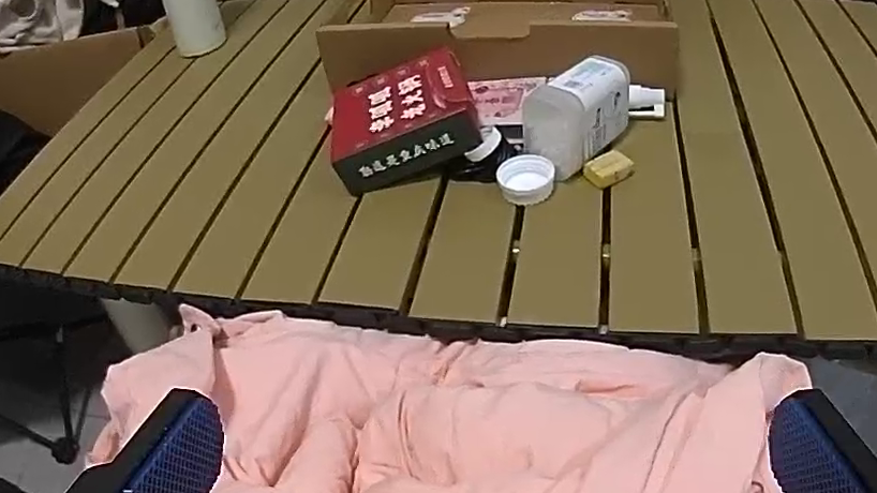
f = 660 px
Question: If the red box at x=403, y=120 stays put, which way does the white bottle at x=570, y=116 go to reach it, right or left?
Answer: Left.

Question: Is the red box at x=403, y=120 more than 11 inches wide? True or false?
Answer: False.

